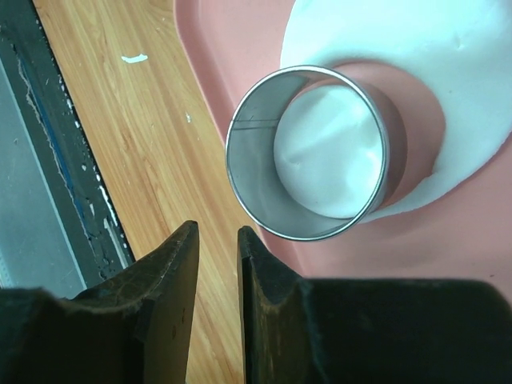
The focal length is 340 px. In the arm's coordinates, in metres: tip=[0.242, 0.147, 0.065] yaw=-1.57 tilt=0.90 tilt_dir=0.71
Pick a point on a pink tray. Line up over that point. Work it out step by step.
Pink tray: at (491, 235)
Going straight down, the gripper lands at: (283, 203)
Gap right in the picture ≈ 0.093 m
Gap up in the picture ≈ 0.005 m, ignoring height (the point only appears below the landing spot because of the viewpoint)
Picture right, in the arm's axes = (cos(yaw), sin(yaw)) = (cos(-1.57), sin(-1.57)) = (0.001, -1.000)
Picture up, in the arm's axes = (-sin(yaw), cos(yaw)) = (1.000, 0.001)
Move = gap right × picture right + gap up × picture up = 0.093 × (0.001, -1.000) + 0.005 × (1.000, 0.001) = (0.005, -0.093) m
New position = tip + move = (0.242, 0.147) + (0.005, -0.093) = (0.247, 0.054) m
Distance to move = √(0.005² + (-0.093)²) = 0.093 m
Lined up to begin with (within 0.02 m)? 0.093 ≥ 0.02, so no
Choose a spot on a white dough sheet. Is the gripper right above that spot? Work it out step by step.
White dough sheet: at (456, 42)
Going straight down, the gripper lands at: (283, 203)
Gap right in the picture ≈ 0.076 m
Gap up in the picture ≈ 0.073 m
Picture right, in the arm's axes = (cos(yaw), sin(yaw)) = (cos(-1.57), sin(-1.57)) = (0.001, -1.000)
Picture up, in the arm's axes = (-sin(yaw), cos(yaw)) = (1.000, 0.001)
Move = gap right × picture right + gap up × picture up = 0.076 × (0.001, -1.000) + 0.073 × (1.000, 0.001) = (0.073, -0.076) m
New position = tip + move = (0.242, 0.147) + (0.073, -0.076) = (0.315, 0.071) m
Distance to move = √(0.073² + (-0.076)²) = 0.105 m
Lined up (within 0.02 m)? 0.105 ≥ 0.02, so no
